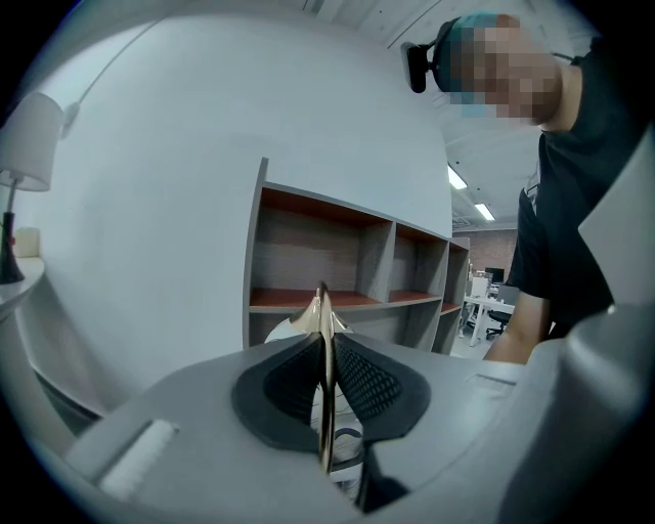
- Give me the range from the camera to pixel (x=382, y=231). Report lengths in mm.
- About 383 millimeters
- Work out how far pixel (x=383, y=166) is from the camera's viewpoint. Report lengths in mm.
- About 502 millimeters
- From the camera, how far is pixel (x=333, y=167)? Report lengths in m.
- About 0.427 meters
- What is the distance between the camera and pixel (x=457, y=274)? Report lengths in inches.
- About 24.0 inches
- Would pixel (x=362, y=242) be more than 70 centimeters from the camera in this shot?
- No
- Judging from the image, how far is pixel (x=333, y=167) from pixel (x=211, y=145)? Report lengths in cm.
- About 35.1 centimeters
